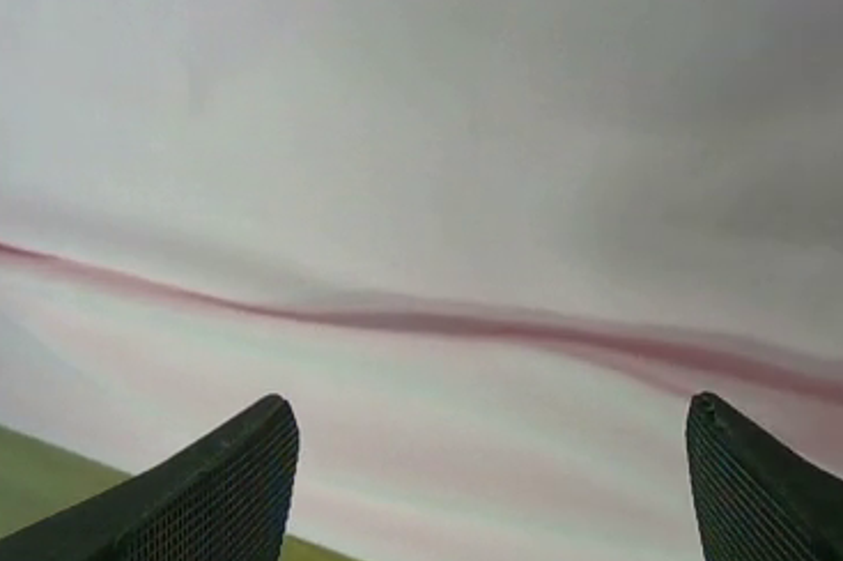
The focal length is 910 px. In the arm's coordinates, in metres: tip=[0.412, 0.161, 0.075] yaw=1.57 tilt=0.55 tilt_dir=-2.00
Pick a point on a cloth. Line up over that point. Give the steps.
Cloth: at (483, 97)
Going straight down, the gripper lands at: (617, 248)
Gap right in the image ≈ -0.030 m
Gap up in the image ≈ 0.028 m
Image right, in the arm's axes = (cos(yaw), sin(yaw)) = (cos(1.57), sin(1.57)) = (0.001, 1.000)
Image up, in the arm's axes = (-sin(yaw), cos(yaw)) = (-1.000, 0.001)
Move = gap right × image right + gap up × image up = -0.030 × (0.001, 1.000) + 0.028 × (-1.000, 0.001) = (-0.028, -0.030) m
Target = tip + move = (0.412, 0.161) + (-0.028, -0.030) = (0.384, 0.131) m
Distance to move = √((-0.028)² + (-0.030)²) = 0.041 m
Lined up already (within 0.02 m)? 0.041 ≥ 0.02, so no
